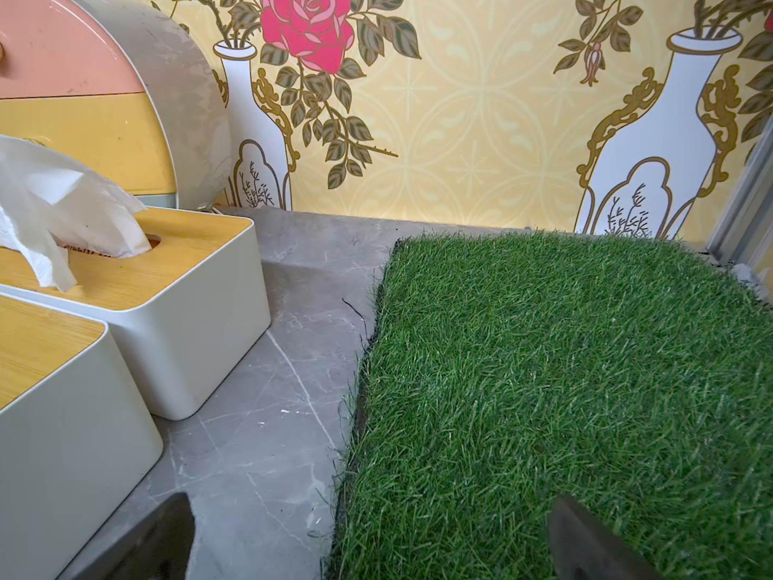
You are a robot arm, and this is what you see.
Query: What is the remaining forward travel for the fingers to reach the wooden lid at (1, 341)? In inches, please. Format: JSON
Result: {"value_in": 3.8}
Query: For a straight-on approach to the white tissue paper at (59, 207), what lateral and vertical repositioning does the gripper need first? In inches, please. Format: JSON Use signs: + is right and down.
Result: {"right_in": -7.2, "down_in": -1.6}
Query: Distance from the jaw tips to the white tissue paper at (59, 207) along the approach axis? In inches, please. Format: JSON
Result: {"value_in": 6.0}
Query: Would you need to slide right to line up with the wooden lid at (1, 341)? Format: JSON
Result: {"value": false}
